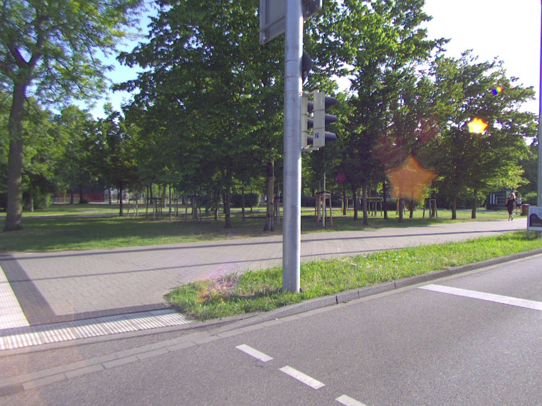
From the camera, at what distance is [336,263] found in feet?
26.2

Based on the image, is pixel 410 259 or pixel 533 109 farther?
pixel 533 109

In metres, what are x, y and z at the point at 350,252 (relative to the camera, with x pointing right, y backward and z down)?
(1.94, -9.40, 1.17)

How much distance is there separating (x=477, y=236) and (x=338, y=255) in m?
6.94

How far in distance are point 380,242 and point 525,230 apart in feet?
26.1

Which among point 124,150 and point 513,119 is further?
point 124,150

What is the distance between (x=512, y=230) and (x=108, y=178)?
25.4 m

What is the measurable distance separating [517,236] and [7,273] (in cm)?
1485

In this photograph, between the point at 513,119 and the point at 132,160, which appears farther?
the point at 132,160

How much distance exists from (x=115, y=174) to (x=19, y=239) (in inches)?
593

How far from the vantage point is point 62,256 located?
847cm

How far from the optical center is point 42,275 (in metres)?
6.77

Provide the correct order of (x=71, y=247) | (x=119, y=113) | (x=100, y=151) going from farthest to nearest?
(x=100, y=151), (x=119, y=113), (x=71, y=247)

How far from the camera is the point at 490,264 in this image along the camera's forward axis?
905 centimetres

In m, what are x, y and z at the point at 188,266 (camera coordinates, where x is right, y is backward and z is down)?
(-1.59, -7.62, 1.20)

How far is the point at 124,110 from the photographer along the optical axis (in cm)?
1300

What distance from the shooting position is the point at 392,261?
27.7 ft

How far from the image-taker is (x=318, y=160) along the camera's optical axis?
16.6 meters

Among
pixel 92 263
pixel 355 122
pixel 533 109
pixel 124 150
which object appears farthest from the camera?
pixel 124 150

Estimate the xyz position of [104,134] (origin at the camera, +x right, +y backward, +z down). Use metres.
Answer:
(-12.72, -30.31, -5.08)

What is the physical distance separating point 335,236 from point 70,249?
24.8 feet

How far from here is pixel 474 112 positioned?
23058mm

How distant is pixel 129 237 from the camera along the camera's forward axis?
1185cm
